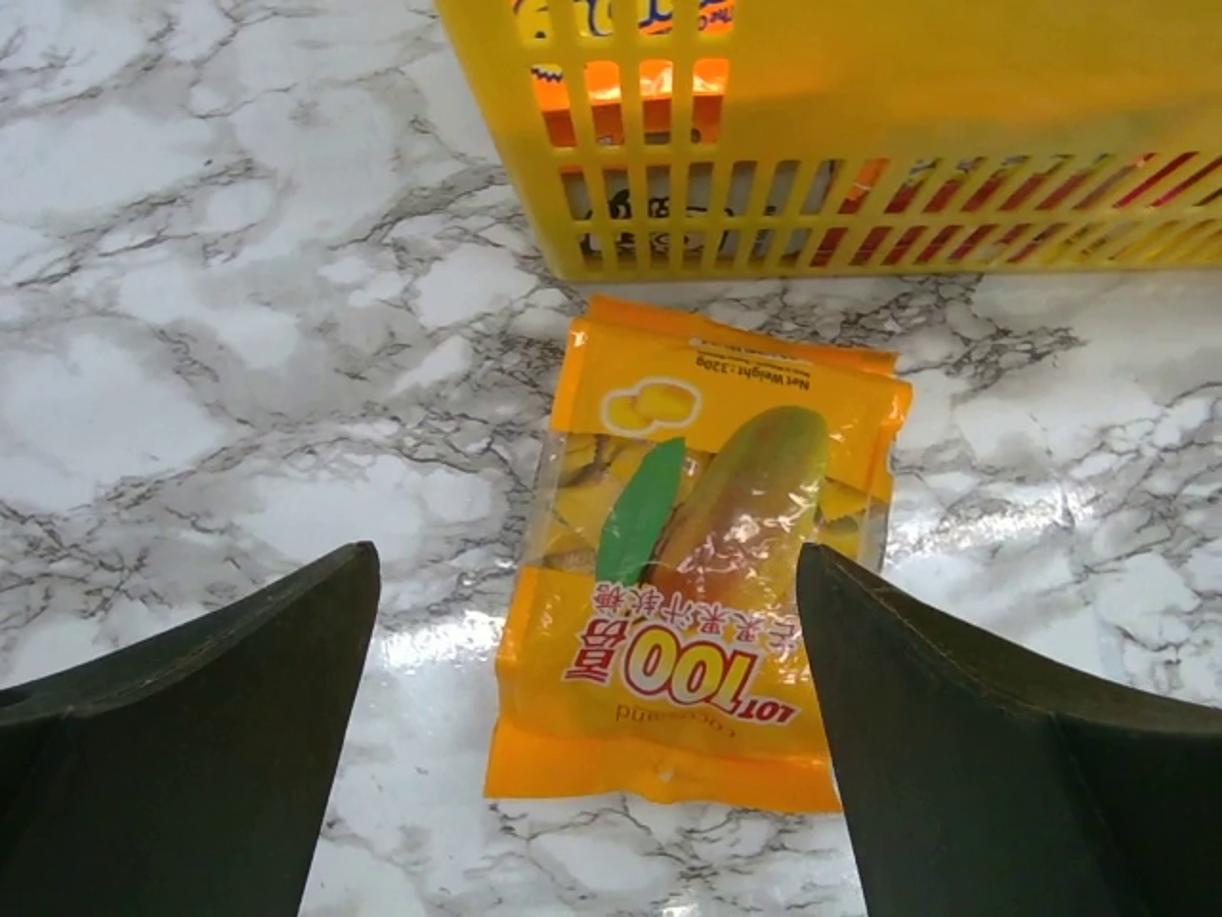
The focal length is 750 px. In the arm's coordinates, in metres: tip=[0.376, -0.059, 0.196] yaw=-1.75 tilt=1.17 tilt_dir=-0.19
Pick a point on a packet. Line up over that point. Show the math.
Packet: at (697, 574)
Spot straight below the gripper: (595, 616)
Offset right in the picture ≈ 0.034 m
Offset up in the picture ≈ 0.013 m
Picture right, in the arm's axes = (cos(yaw), sin(yaw)) = (cos(-1.75), sin(-1.75)) = (-0.178, -0.984)
Picture up, in the arm's axes = (-sin(yaw), cos(yaw)) = (0.984, -0.178)
Move = offset right × picture right + offset up × picture up = 0.034 × (-0.178, -0.984) + 0.013 × (0.984, -0.178) = (0.007, -0.036) m
New position = tip + move = (0.376, -0.059) + (0.007, -0.036) = (0.383, -0.095) m
Distance to move = √(0.007² + (-0.036)²) = 0.037 m
Lined up already (within 0.02 m)? 0.037 ≥ 0.02, so no
